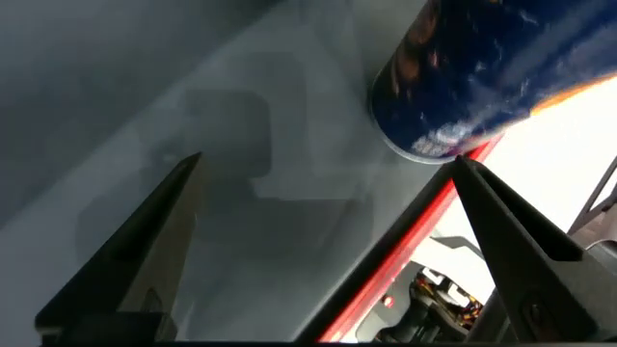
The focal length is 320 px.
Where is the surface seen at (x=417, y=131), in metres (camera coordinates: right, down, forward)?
(0.052, -0.023, 0.148)

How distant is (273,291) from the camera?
0.152m

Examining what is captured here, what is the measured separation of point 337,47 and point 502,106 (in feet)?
0.332

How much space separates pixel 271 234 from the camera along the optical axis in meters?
0.157

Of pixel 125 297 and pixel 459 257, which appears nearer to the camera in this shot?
pixel 125 297

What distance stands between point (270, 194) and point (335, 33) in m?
0.102

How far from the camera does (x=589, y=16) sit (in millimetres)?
76

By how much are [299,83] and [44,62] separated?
5.31 inches

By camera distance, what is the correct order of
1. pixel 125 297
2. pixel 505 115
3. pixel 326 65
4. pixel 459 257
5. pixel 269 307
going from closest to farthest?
1. pixel 125 297
2. pixel 505 115
3. pixel 269 307
4. pixel 326 65
5. pixel 459 257

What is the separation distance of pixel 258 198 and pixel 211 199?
24mm

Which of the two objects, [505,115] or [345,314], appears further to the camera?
[345,314]

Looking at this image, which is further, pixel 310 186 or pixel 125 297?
pixel 310 186

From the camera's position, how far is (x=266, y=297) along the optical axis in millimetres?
151

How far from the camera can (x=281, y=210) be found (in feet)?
0.525

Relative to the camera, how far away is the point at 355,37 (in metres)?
0.184

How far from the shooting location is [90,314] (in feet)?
0.210

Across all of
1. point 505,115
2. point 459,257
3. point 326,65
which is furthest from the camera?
point 459,257

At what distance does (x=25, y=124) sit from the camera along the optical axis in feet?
0.519

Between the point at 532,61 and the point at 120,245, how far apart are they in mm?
125

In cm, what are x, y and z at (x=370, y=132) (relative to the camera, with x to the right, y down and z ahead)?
(3.4, -2.6, 17.3)

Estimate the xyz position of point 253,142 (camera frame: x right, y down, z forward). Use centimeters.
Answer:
(-2.9, -2.0, 16.6)

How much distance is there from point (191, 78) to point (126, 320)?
0.140 meters

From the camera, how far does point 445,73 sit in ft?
0.375
